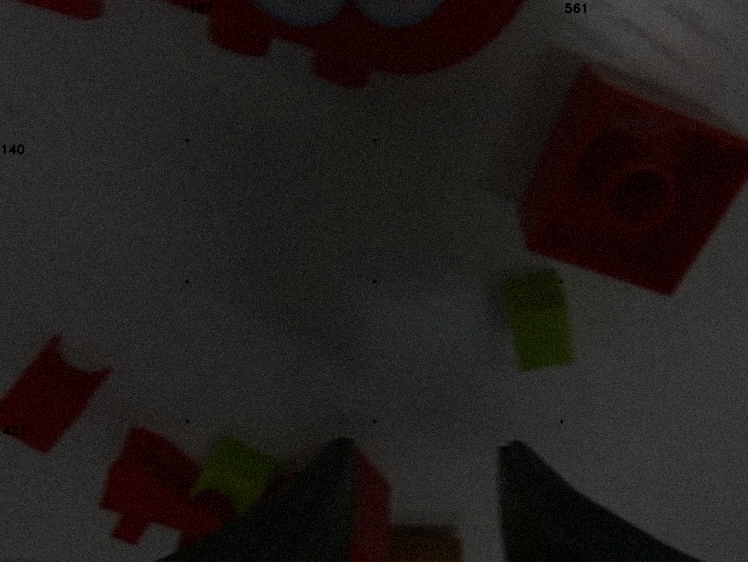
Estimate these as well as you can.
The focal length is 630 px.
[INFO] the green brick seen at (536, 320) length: 2.2 centimetres
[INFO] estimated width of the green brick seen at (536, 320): 1.3 centimetres
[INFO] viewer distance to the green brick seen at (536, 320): 13.8 centimetres
